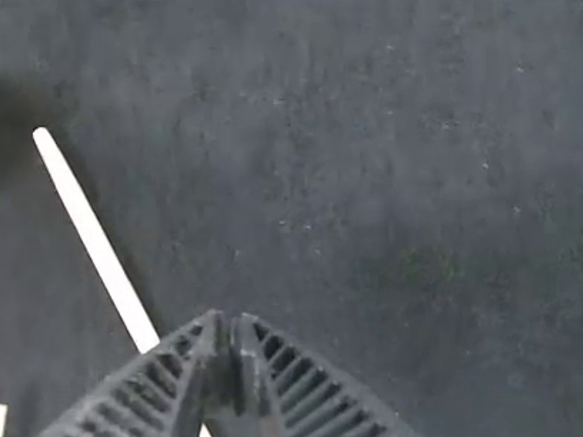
### what's the real distance the spot at pixel (x=72, y=197) to the spot at pixel (x=456, y=396)
I need it in millimeters. A rough figure will do. Don't use digits.
One hundred seventeen millimetres

### Can you tell how far the spot at pixel (x=292, y=106) is from the camera (millimeters)? A rough figure will do. Don't use digits.
One hundred eighty-three millimetres

### In this image, is the spot at pixel (x=72, y=197) over 100 millimetres away from the camera? Write 1 for yes and 0 for no.
1

### Say the depth of the spot at pixel (x=456, y=396). I need it in millimeters. A rough figure will do. Don't use digits.
One hundred sixty millimetres

### Compute the depth of the spot at pixel (x=65, y=292) in camera coordinates. I need it in millimeters. A rough figure will do. Don't use digits.
One hundred seventy-nine millimetres

### How far away does the spot at pixel (x=86, y=303) sit from the point where this was shot (millimeters)? A rough figure will do. Don't use digits.
One hundred seventy-eight millimetres

### Give me the range from the camera to the spot at pixel (x=265, y=143). I need it in millimeters. A rough figure will do. Don't use digits.
One hundred eighty-one millimetres

